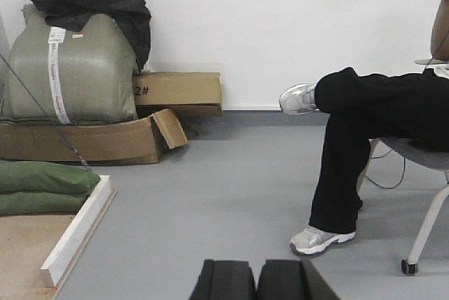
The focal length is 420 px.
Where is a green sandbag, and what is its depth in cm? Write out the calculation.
Pixel: (17, 175)
Opposite edges: (42, 162), (42, 190)
Apparent size = 190 − 162 = 28 px
Actual size ≈ 12.2 cm
Distance from the camera = focal length × actual size ÷ apparent size = 420 × 12.2 ÷ 28 = 183.0 cm
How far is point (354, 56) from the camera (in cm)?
253.8
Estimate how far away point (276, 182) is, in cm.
207.7
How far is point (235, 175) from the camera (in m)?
2.15
